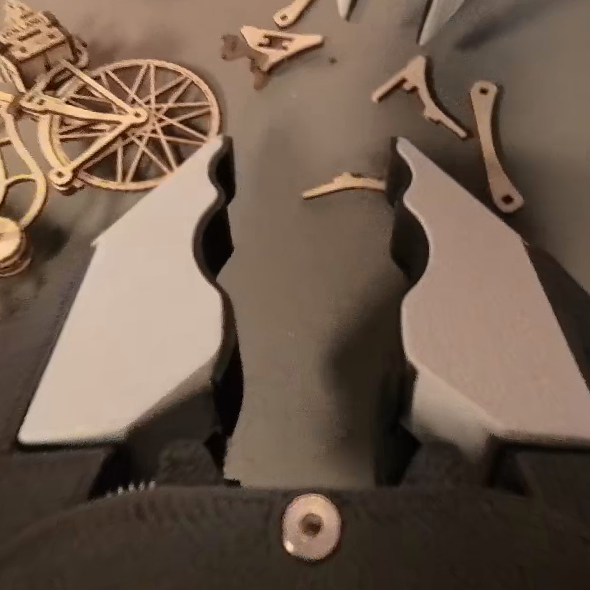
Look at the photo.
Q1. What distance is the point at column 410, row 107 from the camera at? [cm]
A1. Estimated at 18.3 centimetres.

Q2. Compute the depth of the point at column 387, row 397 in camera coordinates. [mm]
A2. About 156 millimetres.

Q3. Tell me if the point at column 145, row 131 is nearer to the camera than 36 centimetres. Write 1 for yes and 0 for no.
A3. 1

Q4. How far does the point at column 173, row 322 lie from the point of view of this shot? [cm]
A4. The depth is 8.1 centimetres.

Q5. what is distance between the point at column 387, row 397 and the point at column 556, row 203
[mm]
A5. roughly 86 millimetres

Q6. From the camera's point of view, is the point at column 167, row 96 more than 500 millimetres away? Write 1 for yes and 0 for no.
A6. 0

